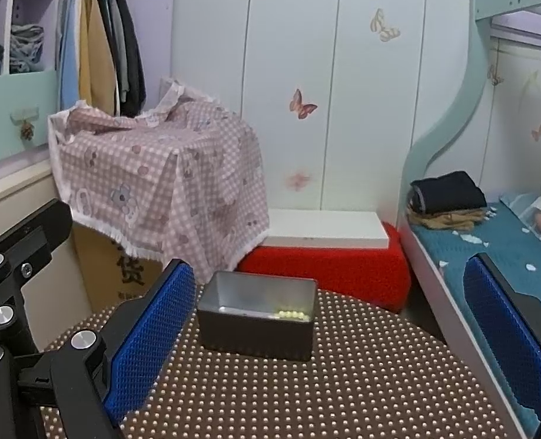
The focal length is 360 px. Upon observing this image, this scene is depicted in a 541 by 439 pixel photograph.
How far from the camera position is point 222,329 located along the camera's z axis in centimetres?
43.9

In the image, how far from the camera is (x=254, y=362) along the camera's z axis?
44.0cm

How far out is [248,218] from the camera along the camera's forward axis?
148.3cm

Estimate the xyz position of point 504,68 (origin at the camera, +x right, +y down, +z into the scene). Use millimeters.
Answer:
(1121, -707, 1380)

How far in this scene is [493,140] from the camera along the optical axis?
1529mm

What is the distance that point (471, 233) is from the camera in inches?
53.68

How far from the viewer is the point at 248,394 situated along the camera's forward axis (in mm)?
391

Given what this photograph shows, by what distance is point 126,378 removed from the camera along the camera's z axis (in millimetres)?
80

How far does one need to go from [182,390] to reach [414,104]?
5.071 ft

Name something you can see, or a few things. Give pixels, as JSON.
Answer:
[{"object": "beads", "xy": [289, 313]}]

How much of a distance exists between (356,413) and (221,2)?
162.9 cm

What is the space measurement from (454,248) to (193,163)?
1.00 meters

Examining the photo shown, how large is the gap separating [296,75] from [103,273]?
1142mm

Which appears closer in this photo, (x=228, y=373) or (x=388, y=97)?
(x=228, y=373)

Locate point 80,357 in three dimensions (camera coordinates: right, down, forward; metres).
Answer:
(-0.047, 0.035, 0.077)

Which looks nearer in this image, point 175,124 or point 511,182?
point 175,124

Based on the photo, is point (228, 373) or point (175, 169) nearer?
point (228, 373)

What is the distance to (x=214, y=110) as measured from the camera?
55.85 inches
